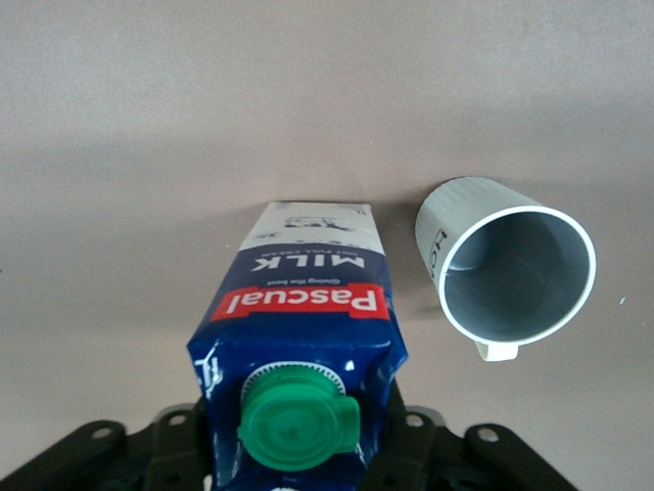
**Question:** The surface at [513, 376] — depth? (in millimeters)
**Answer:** 347

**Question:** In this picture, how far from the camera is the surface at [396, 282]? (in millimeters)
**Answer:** 318

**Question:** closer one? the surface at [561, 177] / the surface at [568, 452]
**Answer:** surface at [561, 177]

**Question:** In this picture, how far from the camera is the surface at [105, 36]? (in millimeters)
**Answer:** 262

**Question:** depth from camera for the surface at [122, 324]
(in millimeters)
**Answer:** 343

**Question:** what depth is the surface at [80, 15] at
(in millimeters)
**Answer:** 258

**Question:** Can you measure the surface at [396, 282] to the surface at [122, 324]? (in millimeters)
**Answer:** 239

